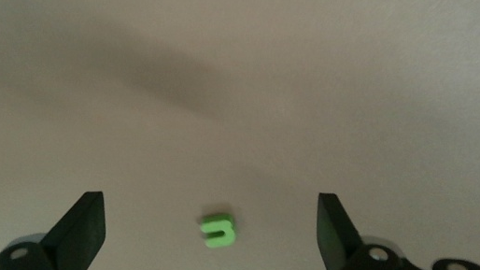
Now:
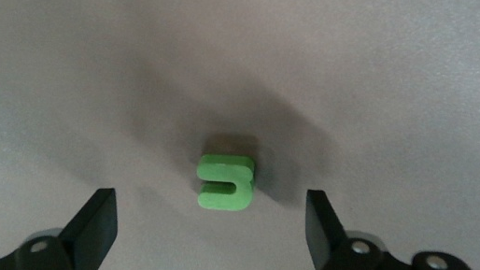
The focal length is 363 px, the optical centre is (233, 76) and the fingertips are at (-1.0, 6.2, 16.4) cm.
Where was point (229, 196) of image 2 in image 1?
[222, 238]
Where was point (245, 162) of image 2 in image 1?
[226, 218]
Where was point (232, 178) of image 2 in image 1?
[221, 228]
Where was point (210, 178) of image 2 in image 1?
[209, 231]
